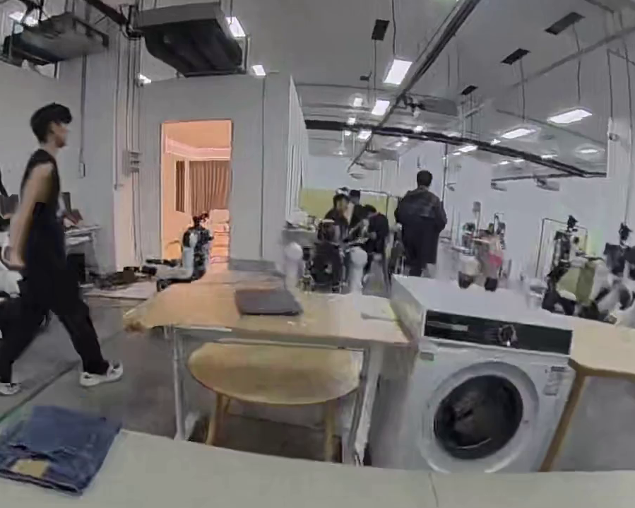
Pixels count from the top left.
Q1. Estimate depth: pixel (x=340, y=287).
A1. 275.6 centimeters

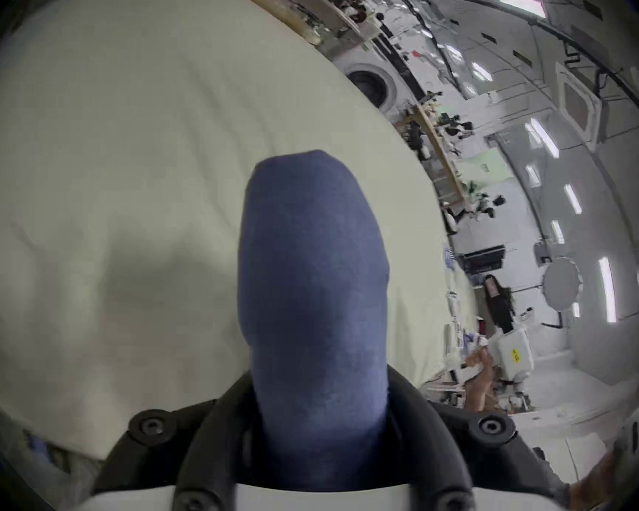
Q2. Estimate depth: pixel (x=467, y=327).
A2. 177.4 centimeters

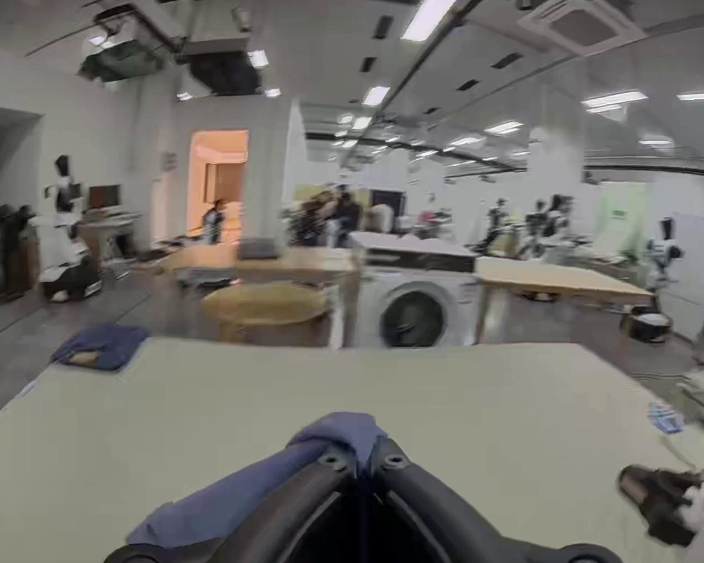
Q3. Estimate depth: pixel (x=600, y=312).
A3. 379.2 centimeters

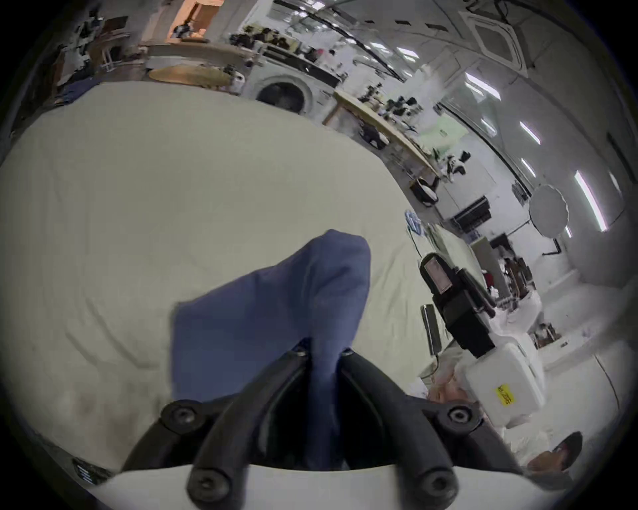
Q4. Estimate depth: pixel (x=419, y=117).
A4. 471.3 centimeters

